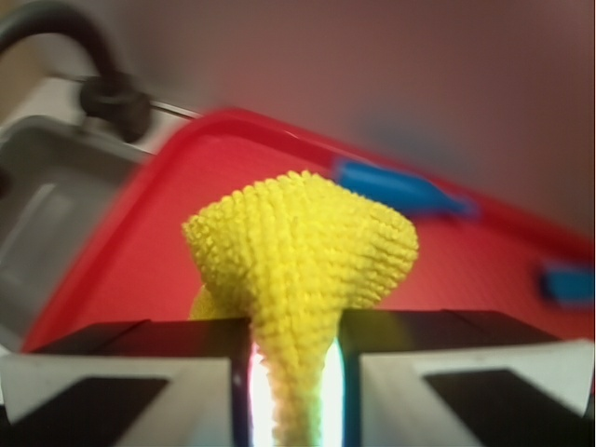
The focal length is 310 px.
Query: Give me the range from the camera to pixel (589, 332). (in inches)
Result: 10.2
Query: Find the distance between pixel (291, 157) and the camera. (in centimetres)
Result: 29.8
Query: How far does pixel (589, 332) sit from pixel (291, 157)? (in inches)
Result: 13.2
